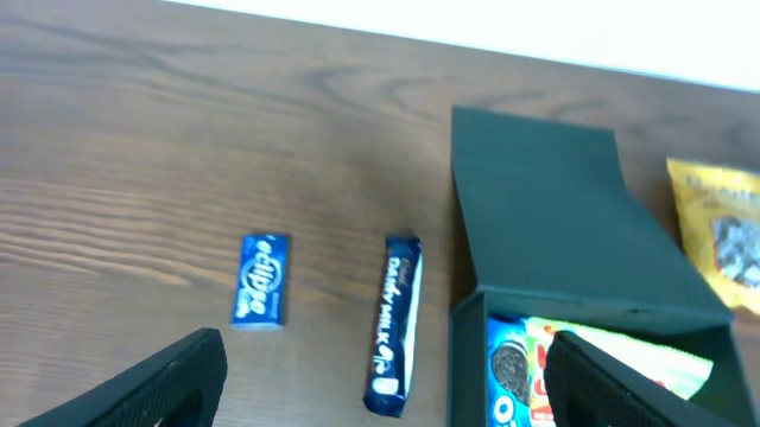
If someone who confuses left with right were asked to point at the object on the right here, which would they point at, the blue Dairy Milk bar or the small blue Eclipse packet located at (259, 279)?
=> The small blue Eclipse packet.
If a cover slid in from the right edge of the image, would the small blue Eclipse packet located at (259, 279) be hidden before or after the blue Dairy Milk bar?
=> After.
